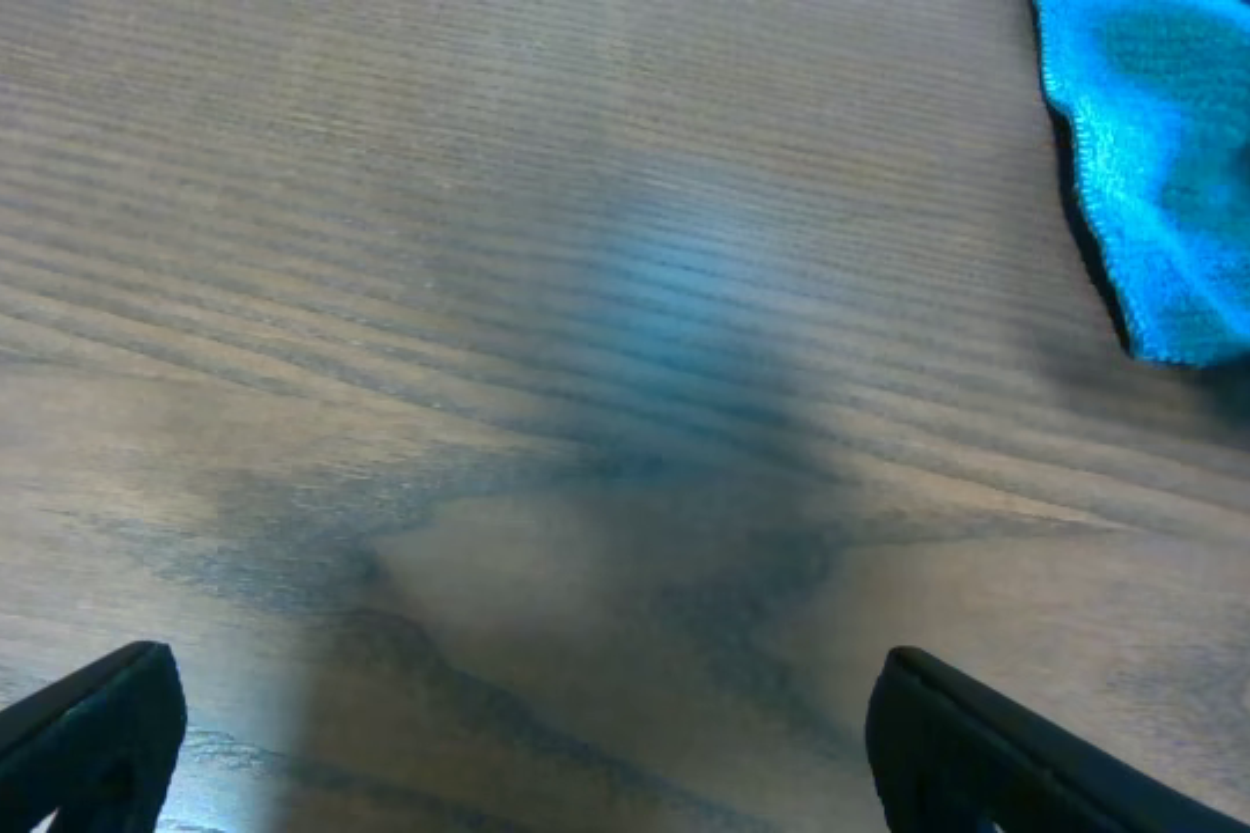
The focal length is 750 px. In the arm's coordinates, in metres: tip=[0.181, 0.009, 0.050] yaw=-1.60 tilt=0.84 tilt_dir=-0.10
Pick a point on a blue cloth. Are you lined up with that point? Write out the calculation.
Blue cloth: pixel (1149, 59)
Where the gripper would land, going straight down: (488, 697)
Offset right in the image ≈ 0.196 m
Offset up in the image ≈ 0.182 m
Image right, in the arm's axes = (cos(yaw), sin(yaw)) = (cos(-1.60), sin(-1.60)) = (-0.029, -1.000)
Image up, in the arm's axes = (-sin(yaw), cos(yaw)) = (1.000, -0.029)
Move = offset right * image right + offset up * image up = 0.196 * (-0.029, -1.000) + 0.182 * (1.000, -0.029) = (0.176, -0.201) m
New position = tip + move = (0.181, 0.009) + (0.176, -0.201) = (0.357, -0.192) m
Distance to move = sqrt(0.176^2 + (-0.201)^2) = 0.267 m
Lined up (within 0.02 m)? 0.267 >= 0.02, so no
